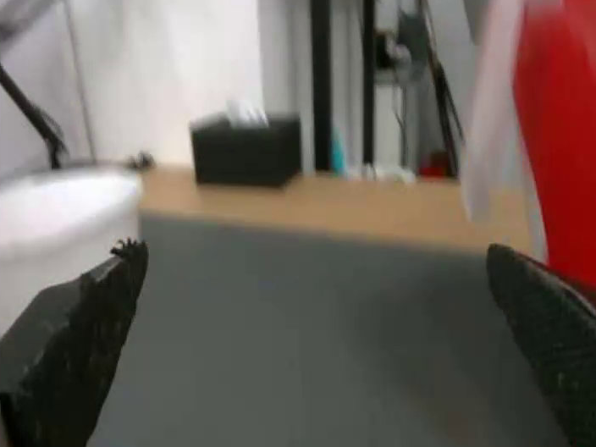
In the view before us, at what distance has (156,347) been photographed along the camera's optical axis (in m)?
0.427

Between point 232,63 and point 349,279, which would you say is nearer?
point 349,279

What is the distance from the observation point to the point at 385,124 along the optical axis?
195.4 centimetres

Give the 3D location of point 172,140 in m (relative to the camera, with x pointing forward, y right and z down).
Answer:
(1.037, -0.319, -0.156)

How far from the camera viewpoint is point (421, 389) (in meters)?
0.353

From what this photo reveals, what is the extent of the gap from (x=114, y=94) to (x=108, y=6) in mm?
158

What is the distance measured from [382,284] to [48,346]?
449 mm

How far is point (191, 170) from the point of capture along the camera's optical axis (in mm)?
1006

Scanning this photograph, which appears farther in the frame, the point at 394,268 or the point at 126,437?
the point at 394,268

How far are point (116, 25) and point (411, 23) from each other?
212.0 centimetres

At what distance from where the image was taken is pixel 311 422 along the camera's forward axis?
1.091 feet

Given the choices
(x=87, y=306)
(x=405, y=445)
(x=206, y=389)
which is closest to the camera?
(x=87, y=306)

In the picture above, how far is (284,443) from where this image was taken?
1.039 ft

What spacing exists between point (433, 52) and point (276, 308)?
2671 millimetres

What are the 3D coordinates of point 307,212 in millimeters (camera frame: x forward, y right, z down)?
(717, 15, -14)

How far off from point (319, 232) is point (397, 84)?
1416mm

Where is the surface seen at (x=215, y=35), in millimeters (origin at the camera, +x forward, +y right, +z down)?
(929, -186, -314)

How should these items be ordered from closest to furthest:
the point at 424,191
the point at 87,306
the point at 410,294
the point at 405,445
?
the point at 87,306
the point at 405,445
the point at 410,294
the point at 424,191

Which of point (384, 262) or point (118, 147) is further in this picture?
point (118, 147)

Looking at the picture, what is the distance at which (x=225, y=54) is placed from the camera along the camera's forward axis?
931 mm

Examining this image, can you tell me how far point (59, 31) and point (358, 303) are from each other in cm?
98.2

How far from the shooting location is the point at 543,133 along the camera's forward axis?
0.791 ft

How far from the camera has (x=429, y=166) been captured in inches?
115.02
